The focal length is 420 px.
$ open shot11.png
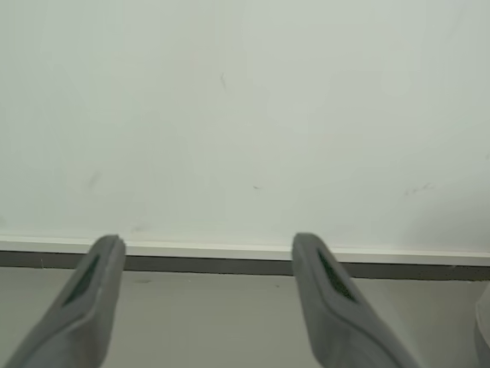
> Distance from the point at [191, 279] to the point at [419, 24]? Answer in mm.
566 millimetres
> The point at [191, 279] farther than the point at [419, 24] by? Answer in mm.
160 millimetres
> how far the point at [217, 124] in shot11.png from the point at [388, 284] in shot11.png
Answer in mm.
488 millimetres
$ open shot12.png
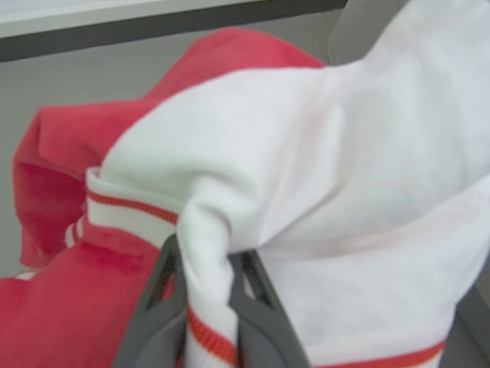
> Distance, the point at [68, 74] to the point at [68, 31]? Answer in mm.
61 millimetres
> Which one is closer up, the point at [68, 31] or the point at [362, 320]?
the point at [362, 320]
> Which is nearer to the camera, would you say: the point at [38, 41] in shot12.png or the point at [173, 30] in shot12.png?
the point at [38, 41] in shot12.png
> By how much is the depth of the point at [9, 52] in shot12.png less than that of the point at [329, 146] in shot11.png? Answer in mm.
163 millimetres
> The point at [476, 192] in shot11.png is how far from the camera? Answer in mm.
808 millimetres
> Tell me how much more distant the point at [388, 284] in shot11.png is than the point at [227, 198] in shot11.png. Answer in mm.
125 millimetres
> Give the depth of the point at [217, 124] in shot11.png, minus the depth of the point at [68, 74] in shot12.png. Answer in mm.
99 millimetres
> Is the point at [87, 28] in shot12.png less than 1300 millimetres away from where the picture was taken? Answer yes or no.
yes
